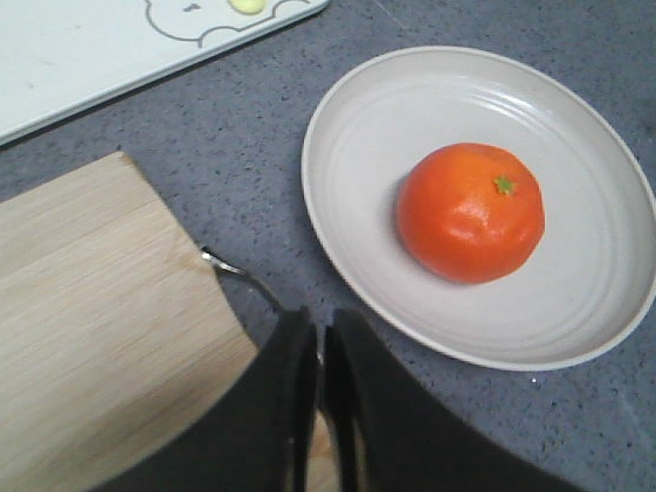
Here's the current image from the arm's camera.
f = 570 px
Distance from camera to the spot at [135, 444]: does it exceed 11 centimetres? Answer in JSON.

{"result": true}

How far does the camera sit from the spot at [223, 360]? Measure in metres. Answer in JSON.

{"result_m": 0.251}

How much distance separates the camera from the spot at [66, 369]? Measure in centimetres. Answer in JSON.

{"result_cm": 23.8}

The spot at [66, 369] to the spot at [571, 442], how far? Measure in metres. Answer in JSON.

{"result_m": 0.232}

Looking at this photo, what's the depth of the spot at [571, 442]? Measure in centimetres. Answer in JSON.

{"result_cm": 28.3}

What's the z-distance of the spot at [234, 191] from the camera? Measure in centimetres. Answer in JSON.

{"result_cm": 30.8}

